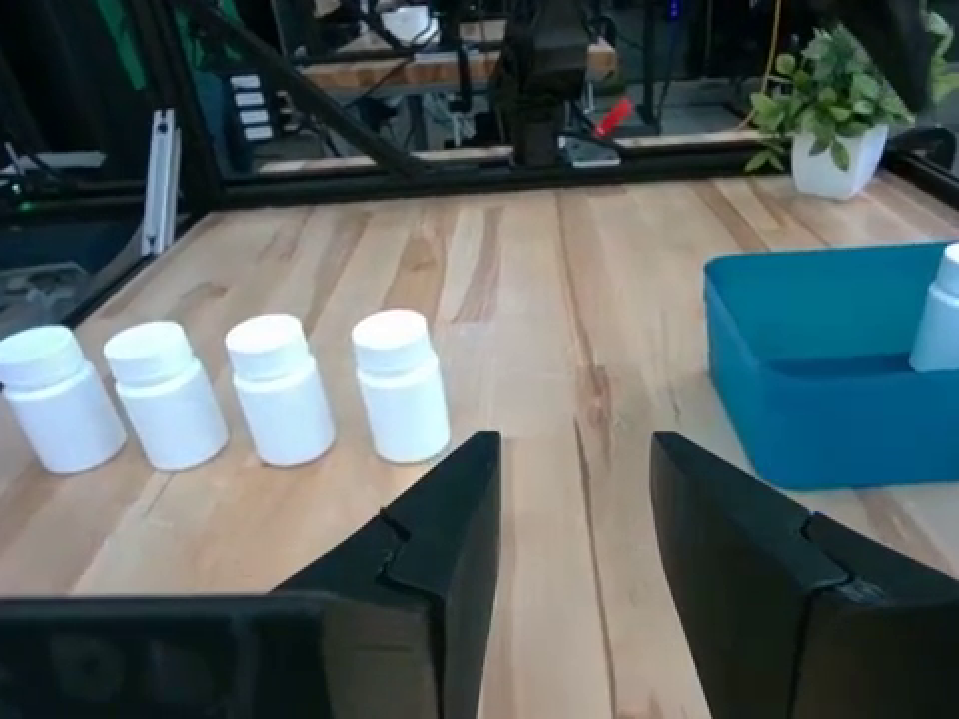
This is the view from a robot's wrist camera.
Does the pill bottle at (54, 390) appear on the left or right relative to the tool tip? Left, judging by the image.
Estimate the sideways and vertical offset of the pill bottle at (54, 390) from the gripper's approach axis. You'd move 9.7 inches to the left and 2.9 inches down.
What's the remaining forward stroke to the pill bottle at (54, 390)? Approximately 7.8 inches.
